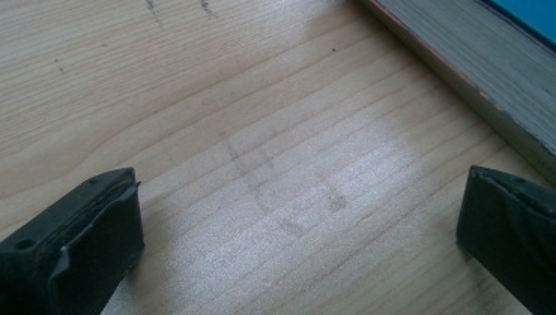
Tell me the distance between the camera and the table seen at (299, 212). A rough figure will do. 4 in
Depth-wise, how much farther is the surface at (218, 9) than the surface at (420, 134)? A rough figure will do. 1 in
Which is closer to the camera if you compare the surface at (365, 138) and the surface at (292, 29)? the surface at (365, 138)
